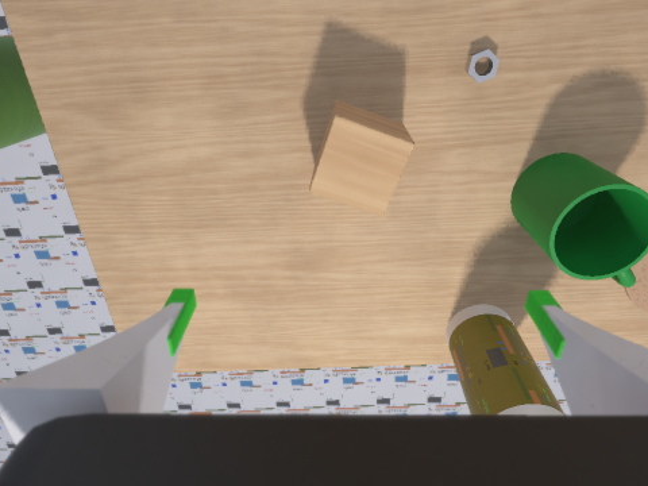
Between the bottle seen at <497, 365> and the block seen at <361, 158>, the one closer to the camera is the block.
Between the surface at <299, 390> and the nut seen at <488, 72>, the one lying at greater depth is the surface at <299, 390>.
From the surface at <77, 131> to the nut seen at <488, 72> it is 31 centimeters.
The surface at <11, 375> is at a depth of 136 centimeters.
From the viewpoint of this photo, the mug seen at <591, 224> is 34 centimeters away.
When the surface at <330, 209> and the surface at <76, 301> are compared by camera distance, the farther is the surface at <76, 301>.
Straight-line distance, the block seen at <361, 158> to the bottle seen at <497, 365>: 19 centimeters.
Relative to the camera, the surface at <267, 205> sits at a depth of 36 centimeters.
